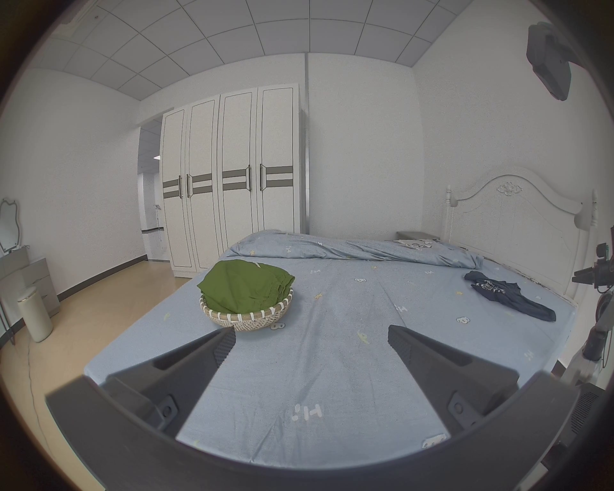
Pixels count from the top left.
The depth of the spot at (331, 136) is 1.75 metres.
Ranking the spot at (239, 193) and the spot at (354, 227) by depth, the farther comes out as the spot at (354, 227).
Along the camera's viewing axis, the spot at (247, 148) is 1.34 metres out.
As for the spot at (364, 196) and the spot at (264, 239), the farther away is the spot at (364, 196).
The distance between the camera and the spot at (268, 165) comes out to 1.38 metres.
